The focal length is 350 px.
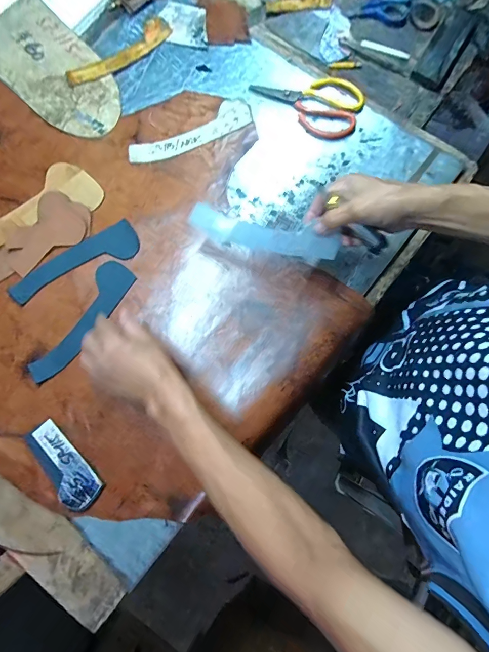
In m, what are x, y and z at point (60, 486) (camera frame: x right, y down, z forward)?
(-0.248, 0.217, 0.474)

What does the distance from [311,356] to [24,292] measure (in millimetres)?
436

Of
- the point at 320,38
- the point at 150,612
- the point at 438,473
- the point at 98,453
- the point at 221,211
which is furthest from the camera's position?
the point at 150,612

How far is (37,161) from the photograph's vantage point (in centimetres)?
57.6

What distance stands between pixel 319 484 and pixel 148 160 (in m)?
1.223

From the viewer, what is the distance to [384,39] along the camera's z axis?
2.016ft

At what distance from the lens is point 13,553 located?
475mm

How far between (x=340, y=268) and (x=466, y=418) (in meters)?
0.281

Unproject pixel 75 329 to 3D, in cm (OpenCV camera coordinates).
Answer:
(-25.1, 0.5, 52.2)

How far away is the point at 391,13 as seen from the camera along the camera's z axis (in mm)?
620

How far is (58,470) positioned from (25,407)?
0.102m

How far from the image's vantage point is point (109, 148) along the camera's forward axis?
57.1cm

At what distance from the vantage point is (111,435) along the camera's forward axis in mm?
491

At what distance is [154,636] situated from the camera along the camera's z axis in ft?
3.826

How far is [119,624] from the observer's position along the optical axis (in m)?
1.137

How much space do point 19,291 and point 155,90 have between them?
0.401 meters

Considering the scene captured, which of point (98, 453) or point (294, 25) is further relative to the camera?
point (294, 25)

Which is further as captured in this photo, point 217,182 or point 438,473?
point 217,182

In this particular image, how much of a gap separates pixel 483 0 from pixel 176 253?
734 mm

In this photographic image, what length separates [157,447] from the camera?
1.613 ft

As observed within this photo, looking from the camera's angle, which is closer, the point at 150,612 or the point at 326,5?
the point at 326,5

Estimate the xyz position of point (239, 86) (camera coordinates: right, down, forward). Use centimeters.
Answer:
(-0.8, -39.9, 58.5)

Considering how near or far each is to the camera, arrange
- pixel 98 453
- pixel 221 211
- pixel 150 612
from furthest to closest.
1. pixel 150 612
2. pixel 221 211
3. pixel 98 453
